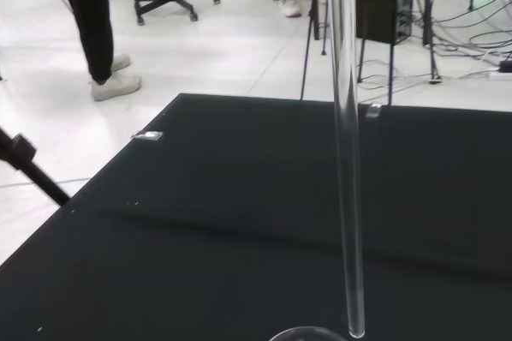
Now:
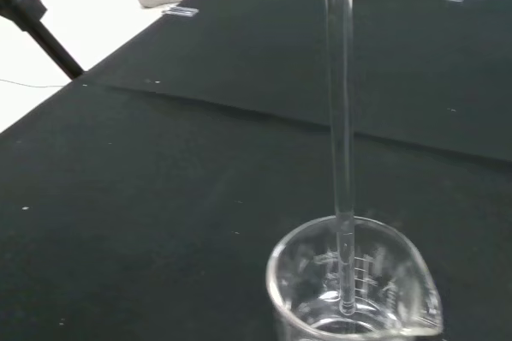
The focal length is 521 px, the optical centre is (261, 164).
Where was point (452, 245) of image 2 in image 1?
[385, 331]
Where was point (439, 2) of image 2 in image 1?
[361, 118]
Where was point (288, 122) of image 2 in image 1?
[250, 235]
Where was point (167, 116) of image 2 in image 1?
[149, 235]
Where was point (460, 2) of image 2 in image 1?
[377, 119]
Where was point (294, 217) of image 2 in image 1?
[264, 318]
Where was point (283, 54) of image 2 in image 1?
[240, 172]
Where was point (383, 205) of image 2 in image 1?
[331, 302]
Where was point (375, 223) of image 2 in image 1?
[324, 330]
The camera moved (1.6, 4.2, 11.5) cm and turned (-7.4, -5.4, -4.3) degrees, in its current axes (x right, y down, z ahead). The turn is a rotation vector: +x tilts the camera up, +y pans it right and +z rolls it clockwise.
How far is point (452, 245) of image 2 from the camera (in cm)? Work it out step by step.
In image 1: (385, 331)
Lens distortion: small
With the camera's turn undone = (385, 331) rotated by (7.4, 5.4, 4.3) degrees = (423, 273)
Disparity in x = 423 − 452 = -29 px
Pixels from centre = 423 − 261 = 162 px
Depth = (focal length × move right − pixels from centre × move ahead) ÷ disparity = (521 × 1.6 − 162 × 11.5) ÷ (-29) = (833.6 − 1863) ÷ (-29) = -1029.4 ÷ (-29) = 35.5 cm
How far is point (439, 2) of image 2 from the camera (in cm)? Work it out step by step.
In image 1: (361, 118)
Lens distortion: small
With the camera's turn undone = (361, 118) rotated by (7.4, 5.4, 4.3) degrees = (421, 57)
Disparity in y = 57 − 2 = 55 px
Pixels from centre = 57 − 164 = -107 px
Depth = (focal length × move down − pixels from centre × move ahead) ÷ disparity = (521 × 4.2 − (-107) × 11.5) ÷ 55 = (2188.2 − (-1230.5)) ÷ 55 = 3418.7 ÷ 55 = 62.2 cm
